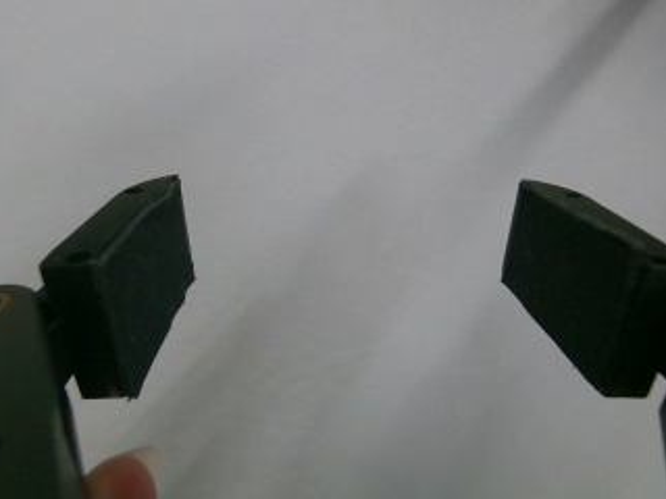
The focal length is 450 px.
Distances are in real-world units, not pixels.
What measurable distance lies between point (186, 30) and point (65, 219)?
9.4 cm

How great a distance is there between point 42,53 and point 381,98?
137 mm

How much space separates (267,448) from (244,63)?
0.147m

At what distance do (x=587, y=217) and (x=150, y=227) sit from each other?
8.4 cm

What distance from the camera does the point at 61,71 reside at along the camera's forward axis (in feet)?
0.571

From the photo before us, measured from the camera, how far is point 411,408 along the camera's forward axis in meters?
0.144

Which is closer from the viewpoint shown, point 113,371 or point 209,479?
point 113,371

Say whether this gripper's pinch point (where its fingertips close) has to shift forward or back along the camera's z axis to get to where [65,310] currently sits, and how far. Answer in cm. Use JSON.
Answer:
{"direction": "back", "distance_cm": 3.5}

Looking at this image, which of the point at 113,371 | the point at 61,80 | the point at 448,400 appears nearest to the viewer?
the point at 113,371

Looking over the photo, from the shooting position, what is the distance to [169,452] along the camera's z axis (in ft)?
0.431

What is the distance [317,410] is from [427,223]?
78 mm

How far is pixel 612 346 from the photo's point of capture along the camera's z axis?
0.264 feet

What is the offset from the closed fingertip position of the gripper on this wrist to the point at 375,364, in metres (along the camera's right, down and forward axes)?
(0.012, 0.042, 0.040)

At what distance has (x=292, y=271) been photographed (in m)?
0.156

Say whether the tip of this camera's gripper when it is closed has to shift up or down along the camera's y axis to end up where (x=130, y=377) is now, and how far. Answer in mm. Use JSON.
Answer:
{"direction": "down", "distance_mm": 27}

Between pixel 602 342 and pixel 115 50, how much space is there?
19.5cm

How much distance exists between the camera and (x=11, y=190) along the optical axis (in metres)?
0.154

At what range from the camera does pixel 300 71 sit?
0.187 meters

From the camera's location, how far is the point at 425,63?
7.74 inches

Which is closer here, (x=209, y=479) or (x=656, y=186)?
(x=209, y=479)

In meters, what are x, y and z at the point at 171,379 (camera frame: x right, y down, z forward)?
(-0.050, 0.040, 0.139)

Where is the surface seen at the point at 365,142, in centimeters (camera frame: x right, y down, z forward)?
(1.3, -4.2, 17.9)

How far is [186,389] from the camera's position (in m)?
0.138

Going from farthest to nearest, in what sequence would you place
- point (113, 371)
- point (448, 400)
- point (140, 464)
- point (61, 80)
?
point (61, 80), point (448, 400), point (140, 464), point (113, 371)

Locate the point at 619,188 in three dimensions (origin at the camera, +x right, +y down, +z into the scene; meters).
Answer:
(0.117, -0.025, 0.187)

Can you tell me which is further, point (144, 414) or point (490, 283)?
point (490, 283)

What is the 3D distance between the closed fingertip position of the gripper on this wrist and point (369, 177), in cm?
7.0
